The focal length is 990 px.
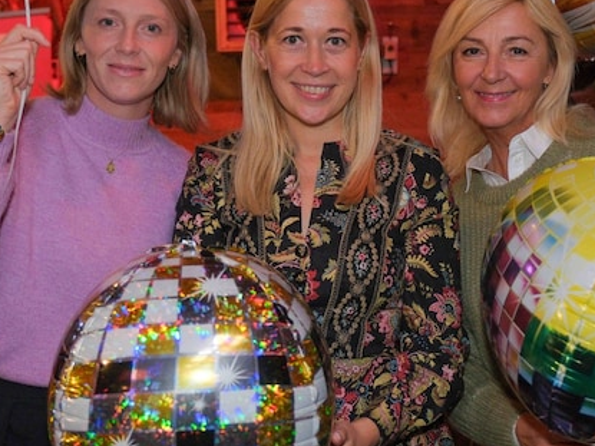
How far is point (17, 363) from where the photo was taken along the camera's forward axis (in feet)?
4.97

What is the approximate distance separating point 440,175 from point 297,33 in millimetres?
296

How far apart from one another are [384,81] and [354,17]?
11.4ft

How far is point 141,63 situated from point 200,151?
0.18 metres

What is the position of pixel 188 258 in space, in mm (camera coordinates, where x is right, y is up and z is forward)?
(-101, -33, 918)

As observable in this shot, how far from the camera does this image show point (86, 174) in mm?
1575

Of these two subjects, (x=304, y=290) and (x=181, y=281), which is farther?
(x=304, y=290)

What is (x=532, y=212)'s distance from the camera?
0.96 metres

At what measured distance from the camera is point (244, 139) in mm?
1490

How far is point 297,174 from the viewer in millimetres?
1479

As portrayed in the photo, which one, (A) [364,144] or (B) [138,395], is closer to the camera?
(B) [138,395]

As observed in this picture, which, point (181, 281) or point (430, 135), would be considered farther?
point (430, 135)

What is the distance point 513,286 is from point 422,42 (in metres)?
4.00

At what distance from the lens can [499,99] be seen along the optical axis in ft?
4.89

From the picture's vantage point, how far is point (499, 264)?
0.99 meters

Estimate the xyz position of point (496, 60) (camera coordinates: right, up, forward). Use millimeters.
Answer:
(302, 246, 1494)

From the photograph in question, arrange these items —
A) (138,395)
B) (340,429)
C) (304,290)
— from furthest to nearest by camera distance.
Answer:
(304,290)
(340,429)
(138,395)

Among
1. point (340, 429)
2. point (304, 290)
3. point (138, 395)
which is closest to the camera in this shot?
point (138, 395)

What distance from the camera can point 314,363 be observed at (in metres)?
0.92

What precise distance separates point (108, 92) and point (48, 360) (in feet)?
1.41

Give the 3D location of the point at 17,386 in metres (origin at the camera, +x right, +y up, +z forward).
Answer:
(-0.43, -0.25, 1.52)

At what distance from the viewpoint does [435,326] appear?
1.34 m

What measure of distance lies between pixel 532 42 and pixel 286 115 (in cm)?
39
